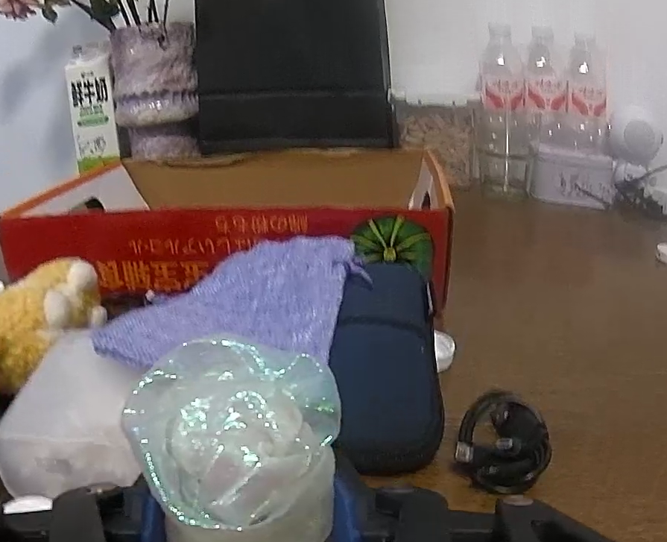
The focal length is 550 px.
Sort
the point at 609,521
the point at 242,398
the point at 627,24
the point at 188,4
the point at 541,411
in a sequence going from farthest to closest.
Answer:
the point at 188,4, the point at 627,24, the point at 541,411, the point at 609,521, the point at 242,398

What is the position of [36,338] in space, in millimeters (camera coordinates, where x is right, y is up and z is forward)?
(-148, -32, 248)

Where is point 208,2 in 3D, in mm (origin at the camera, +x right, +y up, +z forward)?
(-158, 373, 686)

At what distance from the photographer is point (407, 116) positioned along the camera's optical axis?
695 millimetres

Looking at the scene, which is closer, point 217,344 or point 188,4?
point 217,344

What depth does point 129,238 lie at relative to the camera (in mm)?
359

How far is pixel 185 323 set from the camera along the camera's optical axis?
0.844 feet

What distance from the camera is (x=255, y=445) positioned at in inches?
4.51

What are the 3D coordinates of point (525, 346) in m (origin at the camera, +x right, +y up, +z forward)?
(0.118, -0.043, 0.322)

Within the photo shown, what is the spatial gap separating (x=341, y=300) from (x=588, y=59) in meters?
0.637

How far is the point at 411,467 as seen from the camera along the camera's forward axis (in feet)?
0.713

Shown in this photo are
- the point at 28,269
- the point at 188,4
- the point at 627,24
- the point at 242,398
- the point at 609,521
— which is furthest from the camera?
the point at 188,4

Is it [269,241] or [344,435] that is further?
[269,241]

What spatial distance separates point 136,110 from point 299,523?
742mm

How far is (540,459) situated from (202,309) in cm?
18.2

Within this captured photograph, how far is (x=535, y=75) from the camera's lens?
0.709 meters

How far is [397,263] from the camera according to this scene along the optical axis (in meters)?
0.320

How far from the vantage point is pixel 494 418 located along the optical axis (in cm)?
24.8

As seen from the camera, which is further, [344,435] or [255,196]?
[255,196]

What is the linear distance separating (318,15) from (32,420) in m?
0.624

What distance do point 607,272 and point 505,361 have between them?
198 mm

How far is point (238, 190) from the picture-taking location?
0.580 metres

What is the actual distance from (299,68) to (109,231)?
1.403 ft
